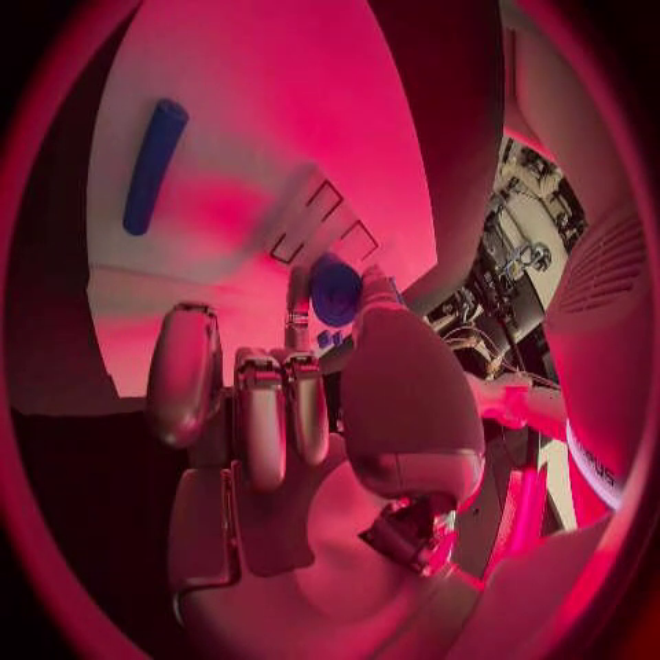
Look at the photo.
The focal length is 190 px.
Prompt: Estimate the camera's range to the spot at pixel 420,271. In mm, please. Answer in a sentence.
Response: From the viewpoint of this photo, the spot at pixel 420,271 is 294 mm away.

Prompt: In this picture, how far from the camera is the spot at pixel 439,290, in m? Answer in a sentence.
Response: The distance between the lens and the spot at pixel 439,290 is 0.466 m.

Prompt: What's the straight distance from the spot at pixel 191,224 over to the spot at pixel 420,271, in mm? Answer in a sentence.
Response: Measured in 3D, the distance from the spot at pixel 191,224 to the spot at pixel 420,271 is 322 mm.

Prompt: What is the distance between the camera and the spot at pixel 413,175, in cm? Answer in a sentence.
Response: The depth of the spot at pixel 413,175 is 12.5 cm.

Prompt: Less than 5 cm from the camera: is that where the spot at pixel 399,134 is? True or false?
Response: false

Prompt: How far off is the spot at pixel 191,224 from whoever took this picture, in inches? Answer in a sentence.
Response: The distance between the lens and the spot at pixel 191,224 is 3.4 in.

